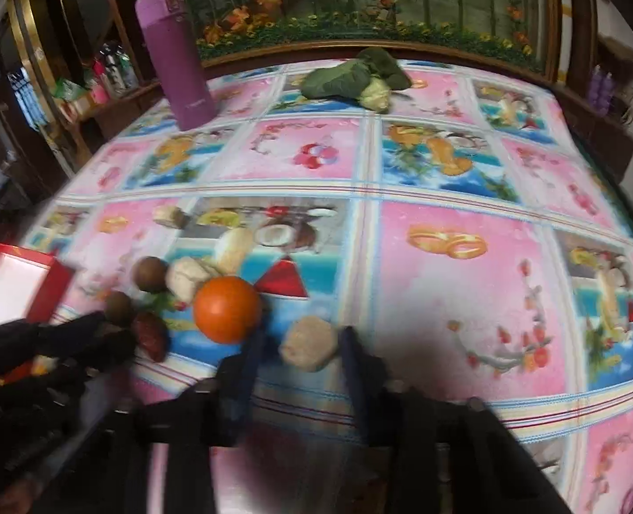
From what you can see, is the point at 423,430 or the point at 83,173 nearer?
the point at 423,430

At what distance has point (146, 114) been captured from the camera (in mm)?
417

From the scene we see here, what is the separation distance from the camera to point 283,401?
0.112m

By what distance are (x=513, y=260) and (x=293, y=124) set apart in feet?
0.844

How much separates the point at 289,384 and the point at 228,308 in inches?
1.78

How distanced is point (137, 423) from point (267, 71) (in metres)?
0.509

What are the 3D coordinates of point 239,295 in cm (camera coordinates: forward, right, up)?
(12.0, -3.5, -1.8)

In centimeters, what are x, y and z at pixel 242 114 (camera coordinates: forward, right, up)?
(33.2, -10.0, 20.0)

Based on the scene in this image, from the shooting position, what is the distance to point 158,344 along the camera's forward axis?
12.3 centimetres

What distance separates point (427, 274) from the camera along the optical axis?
146 millimetres

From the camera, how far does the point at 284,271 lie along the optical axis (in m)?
0.157

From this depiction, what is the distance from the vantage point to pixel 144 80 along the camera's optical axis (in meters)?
1.053

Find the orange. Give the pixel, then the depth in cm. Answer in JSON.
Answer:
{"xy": [228, 309], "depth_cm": 11.6}

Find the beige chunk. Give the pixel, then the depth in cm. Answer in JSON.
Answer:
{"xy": [309, 344], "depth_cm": 11.5}

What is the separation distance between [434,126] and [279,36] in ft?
3.564

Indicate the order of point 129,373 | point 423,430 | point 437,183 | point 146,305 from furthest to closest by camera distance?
point 437,183 → point 146,305 → point 129,373 → point 423,430

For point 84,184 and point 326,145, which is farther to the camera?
point 84,184

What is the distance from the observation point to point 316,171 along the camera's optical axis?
216mm

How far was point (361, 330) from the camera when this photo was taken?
13.0 centimetres
